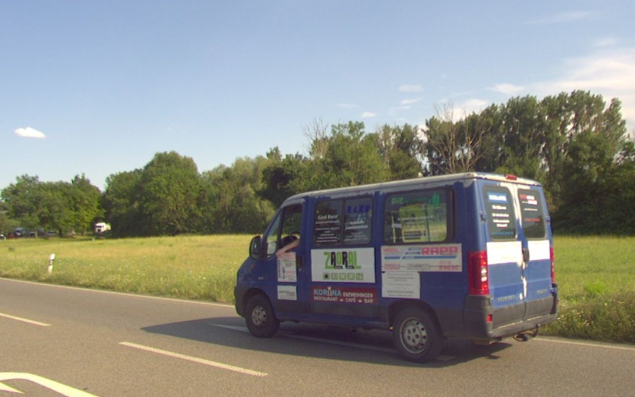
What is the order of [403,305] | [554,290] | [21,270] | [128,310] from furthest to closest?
[21,270]
[128,310]
[403,305]
[554,290]

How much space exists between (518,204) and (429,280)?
1.30 metres

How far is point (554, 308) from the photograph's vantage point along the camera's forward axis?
5.30m

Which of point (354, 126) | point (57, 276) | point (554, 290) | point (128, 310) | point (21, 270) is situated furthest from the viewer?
point (354, 126)

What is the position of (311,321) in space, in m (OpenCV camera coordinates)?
(-0.07, 1.60, 7.69)

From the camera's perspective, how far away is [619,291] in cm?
547

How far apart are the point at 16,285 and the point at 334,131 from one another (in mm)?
50870

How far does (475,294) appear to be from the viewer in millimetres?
5891

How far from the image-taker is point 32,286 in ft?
68.6

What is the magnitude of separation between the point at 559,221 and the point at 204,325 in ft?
21.7

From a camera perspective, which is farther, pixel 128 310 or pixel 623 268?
pixel 128 310

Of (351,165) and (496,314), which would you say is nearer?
(496,314)

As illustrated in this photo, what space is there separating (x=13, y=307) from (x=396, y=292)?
10784 mm

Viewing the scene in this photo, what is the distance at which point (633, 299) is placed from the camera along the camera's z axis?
5.77m

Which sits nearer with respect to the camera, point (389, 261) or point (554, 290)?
point (554, 290)

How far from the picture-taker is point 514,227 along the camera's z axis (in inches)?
223

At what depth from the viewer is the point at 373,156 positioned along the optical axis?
235 feet

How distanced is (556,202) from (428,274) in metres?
1.60

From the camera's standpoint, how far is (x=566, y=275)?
5.27 meters

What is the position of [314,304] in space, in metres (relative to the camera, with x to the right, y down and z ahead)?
(-0.02, 1.37, 7.66)

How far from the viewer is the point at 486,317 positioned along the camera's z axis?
6.07m

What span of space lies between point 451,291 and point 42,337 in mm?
6624

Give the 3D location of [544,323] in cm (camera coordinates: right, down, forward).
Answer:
(219, 117, 540)
